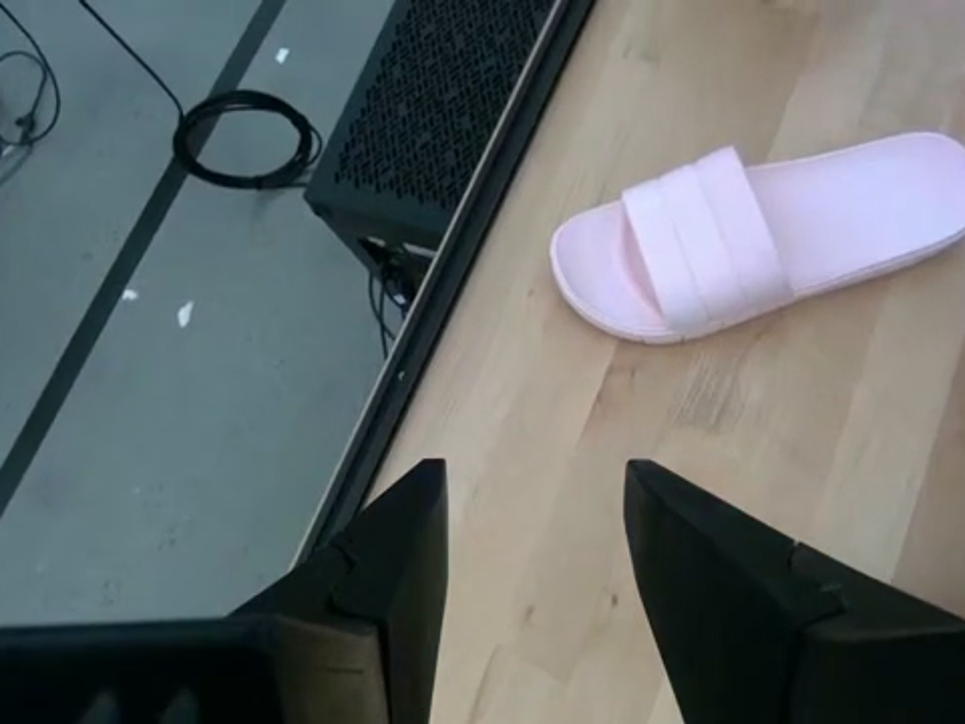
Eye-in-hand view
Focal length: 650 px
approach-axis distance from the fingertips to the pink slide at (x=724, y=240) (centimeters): 27.2
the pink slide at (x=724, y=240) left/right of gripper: right
